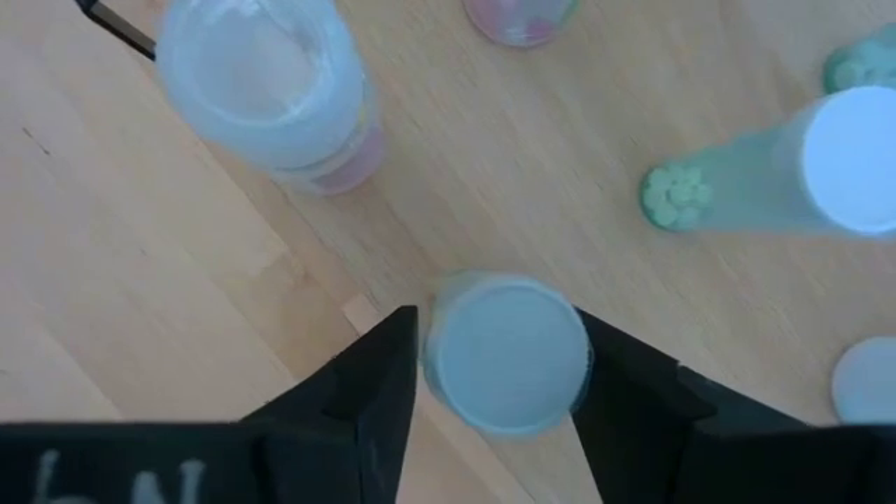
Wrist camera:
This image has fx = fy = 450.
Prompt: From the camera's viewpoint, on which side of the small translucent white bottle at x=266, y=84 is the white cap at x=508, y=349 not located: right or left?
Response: left

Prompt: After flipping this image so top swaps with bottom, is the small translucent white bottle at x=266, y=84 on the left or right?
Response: left

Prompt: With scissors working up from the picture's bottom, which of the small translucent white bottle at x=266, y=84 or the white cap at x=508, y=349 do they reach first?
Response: the white cap

